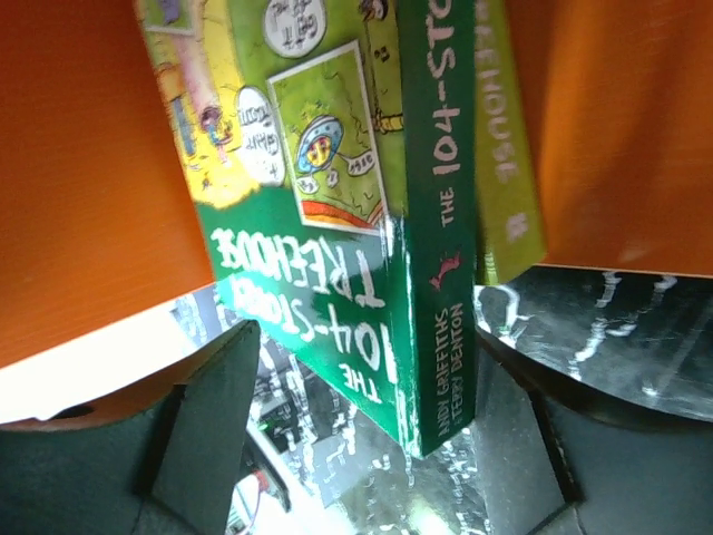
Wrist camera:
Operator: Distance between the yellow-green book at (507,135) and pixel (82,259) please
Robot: 16.8 cm.
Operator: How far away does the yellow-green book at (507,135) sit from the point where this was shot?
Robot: 10.6 cm.
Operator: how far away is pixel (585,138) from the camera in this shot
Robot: 10.0 cm.
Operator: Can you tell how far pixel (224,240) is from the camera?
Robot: 17.4 cm.
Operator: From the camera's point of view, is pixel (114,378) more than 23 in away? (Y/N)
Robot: Y.
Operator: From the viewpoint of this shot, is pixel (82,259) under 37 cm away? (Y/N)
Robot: Y.
